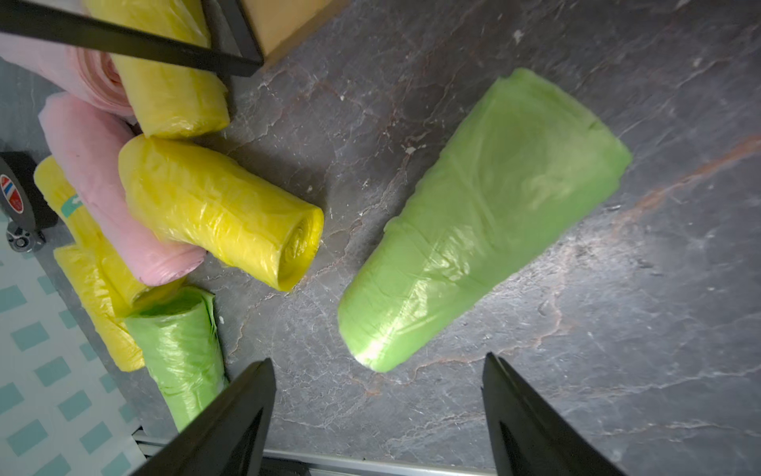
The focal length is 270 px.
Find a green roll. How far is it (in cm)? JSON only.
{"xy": [532, 162], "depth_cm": 9.1}
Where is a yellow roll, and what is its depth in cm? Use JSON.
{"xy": [194, 195], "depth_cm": 16.0}
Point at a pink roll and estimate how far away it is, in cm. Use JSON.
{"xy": [85, 136], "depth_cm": 19.4}
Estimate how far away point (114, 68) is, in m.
0.18
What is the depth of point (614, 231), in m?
0.12
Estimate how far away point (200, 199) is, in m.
0.16
